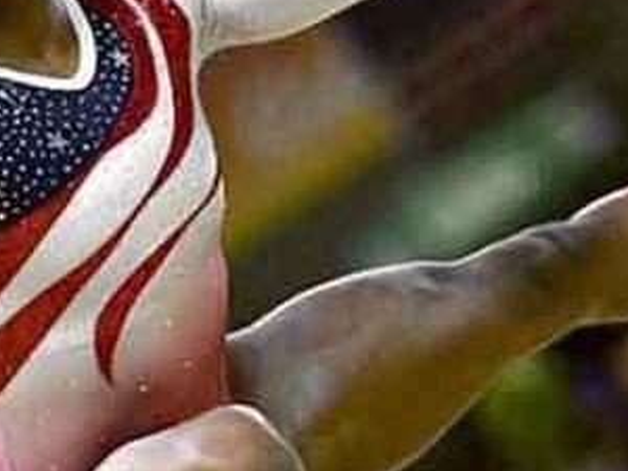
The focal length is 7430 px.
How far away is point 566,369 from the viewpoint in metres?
16.3

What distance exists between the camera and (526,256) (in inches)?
348

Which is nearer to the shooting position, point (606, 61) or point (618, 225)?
point (618, 225)

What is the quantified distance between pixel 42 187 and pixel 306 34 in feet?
26.8

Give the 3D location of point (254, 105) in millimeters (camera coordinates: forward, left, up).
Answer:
(16523, 133, 288)

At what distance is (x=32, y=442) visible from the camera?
8375mm

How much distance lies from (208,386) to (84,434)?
192 mm

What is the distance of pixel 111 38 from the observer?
8.42 metres

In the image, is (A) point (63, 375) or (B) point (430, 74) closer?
(A) point (63, 375)

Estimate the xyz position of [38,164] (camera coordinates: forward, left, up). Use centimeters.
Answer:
(820, 30, 8)

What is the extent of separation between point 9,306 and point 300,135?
8.26 m

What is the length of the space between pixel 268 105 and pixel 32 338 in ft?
26.9

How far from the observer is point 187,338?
27.7 feet

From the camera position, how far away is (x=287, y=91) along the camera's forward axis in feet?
54.2

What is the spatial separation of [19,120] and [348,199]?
27.0 ft

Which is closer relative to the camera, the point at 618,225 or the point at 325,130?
the point at 618,225

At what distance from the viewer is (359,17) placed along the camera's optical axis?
16.5 metres

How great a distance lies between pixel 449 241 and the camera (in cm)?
1596

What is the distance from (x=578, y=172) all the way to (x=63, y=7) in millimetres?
8082

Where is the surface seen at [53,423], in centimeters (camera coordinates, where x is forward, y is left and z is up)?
(836, 29, -21)

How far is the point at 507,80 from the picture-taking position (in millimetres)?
16481
